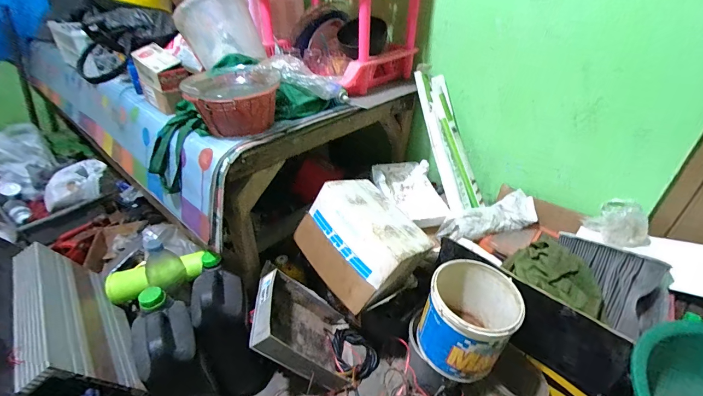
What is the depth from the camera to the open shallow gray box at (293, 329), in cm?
85.4
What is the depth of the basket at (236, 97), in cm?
72.9
